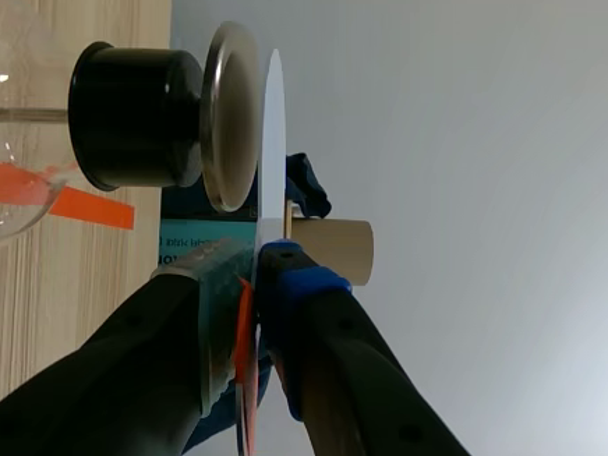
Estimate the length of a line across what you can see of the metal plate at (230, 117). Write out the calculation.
Physical size: about 4.5 cm
Opposite edges: (227, 211), (232, 23)
Apparent size = sqrt((232 - 227)^2 + (211 - 23)^2) = 188 px
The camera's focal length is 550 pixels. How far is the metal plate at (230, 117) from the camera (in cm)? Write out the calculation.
Distance from the camera = focal length * physical size / apparent size = 550 * 4.5 / 188 = 13.2 cm
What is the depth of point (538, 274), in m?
1.226
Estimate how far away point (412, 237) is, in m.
1.205
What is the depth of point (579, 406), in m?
1.507
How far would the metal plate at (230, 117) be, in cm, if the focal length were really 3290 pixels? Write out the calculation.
Distance from the camera = focal length * physical size / apparent size = 3290 * 4.5 / 188 = 78.8 cm
